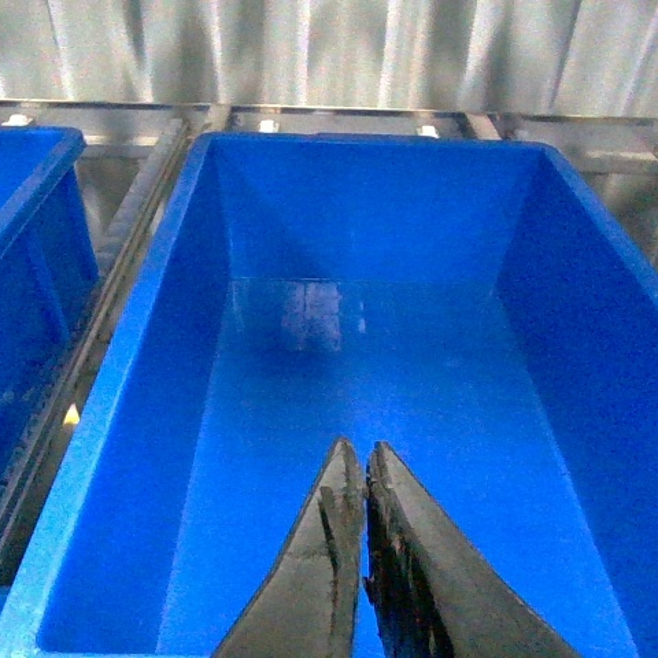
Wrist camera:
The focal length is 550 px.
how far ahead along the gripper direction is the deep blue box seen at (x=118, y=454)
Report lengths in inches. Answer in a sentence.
Along where the gripper points, the separation between its tips and the deep blue box seen at (x=118, y=454) is 5.8 inches.
